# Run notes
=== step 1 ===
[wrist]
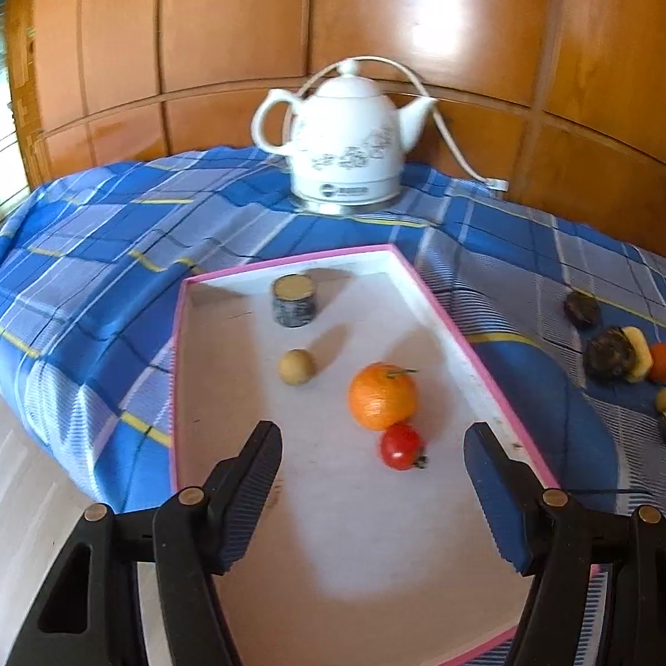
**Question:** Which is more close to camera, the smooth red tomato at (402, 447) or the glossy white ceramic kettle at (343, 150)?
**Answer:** the smooth red tomato

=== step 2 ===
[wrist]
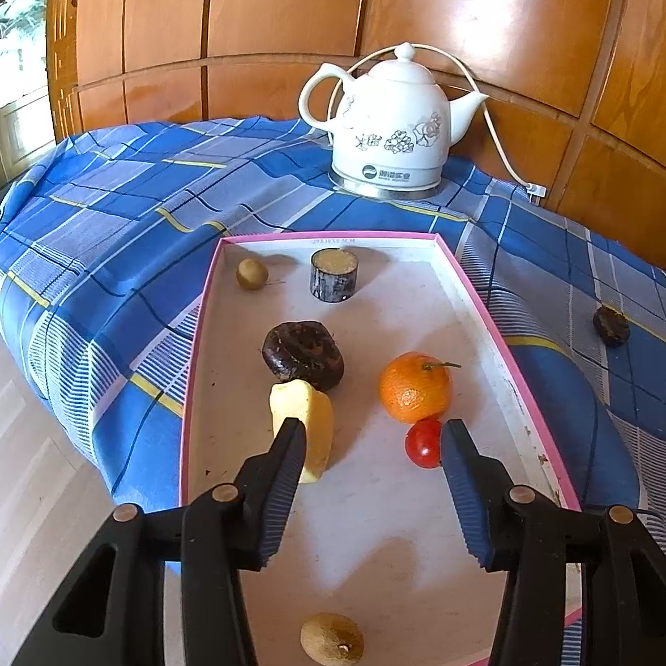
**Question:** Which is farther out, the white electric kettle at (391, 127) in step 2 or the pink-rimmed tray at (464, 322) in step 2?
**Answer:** the white electric kettle

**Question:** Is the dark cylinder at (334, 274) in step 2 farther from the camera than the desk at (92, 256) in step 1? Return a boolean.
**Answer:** false

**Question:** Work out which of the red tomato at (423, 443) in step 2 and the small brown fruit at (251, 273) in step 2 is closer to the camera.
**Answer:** the red tomato

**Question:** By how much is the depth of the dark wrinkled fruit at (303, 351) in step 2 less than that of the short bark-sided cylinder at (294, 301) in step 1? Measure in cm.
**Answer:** 6.4 centimeters

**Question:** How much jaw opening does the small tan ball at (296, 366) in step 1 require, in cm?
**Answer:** around 2.5 centimeters

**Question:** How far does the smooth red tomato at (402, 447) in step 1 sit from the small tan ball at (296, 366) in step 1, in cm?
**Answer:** around 8.5 centimeters

